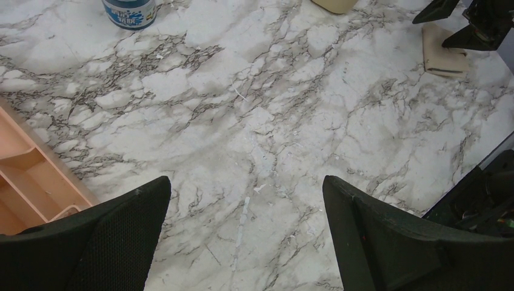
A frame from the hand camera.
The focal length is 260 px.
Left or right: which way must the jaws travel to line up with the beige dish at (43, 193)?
left
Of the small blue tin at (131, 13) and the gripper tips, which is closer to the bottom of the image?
the gripper tips
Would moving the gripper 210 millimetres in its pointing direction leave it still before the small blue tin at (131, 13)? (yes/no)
yes
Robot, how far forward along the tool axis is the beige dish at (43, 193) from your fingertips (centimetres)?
5.6
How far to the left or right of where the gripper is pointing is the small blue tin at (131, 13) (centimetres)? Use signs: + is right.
-15.1
